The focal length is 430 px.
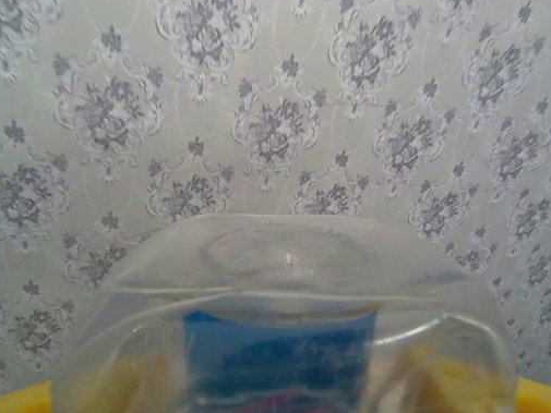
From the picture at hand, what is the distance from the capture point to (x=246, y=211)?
347 mm

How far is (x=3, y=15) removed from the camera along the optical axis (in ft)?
0.791

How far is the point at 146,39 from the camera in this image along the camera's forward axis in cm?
26.6

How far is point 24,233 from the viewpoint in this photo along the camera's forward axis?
1.011 feet

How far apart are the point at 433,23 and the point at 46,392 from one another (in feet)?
1.068

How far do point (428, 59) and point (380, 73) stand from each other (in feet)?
0.129

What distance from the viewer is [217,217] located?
13.52 inches

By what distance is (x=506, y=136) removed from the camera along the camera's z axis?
1.234ft

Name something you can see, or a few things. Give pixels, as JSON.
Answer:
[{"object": "blue label", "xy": [286, 356]}]

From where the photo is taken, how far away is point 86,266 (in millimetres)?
335

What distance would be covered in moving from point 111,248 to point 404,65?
0.862ft

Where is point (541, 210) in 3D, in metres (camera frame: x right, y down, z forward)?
(0.273, 0.005, 0.435)

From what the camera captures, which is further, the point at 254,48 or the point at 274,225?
the point at 274,225

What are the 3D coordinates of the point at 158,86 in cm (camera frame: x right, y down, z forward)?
(-7.7, -7.9, 28.2)

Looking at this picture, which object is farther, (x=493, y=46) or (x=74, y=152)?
(x=493, y=46)

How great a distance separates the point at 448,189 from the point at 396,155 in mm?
71

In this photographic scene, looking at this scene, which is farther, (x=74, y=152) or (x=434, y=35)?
(x=434, y=35)

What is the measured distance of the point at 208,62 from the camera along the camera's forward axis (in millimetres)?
283
